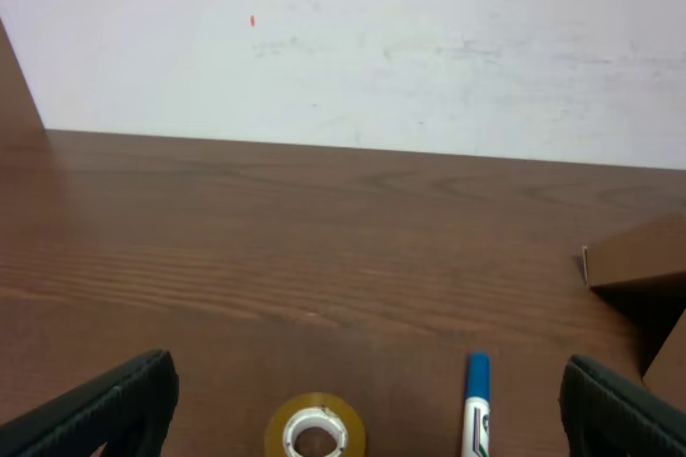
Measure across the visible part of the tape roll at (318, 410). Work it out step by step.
Real size ~ 5.3 cm
Edges: (268, 424), (362, 424)
Size in the image = 362 - 268 = 94 px
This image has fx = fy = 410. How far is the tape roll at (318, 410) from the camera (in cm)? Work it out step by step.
Distance = focal length * real size / size in the image = 410 * 5.3 / 94 = 23.1 cm
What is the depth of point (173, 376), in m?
0.097
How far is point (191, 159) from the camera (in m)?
0.567
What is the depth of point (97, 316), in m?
0.320
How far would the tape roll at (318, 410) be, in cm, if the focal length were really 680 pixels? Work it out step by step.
Distance = focal length * real size / size in the image = 680 * 5.3 / 94 = 38.3 cm
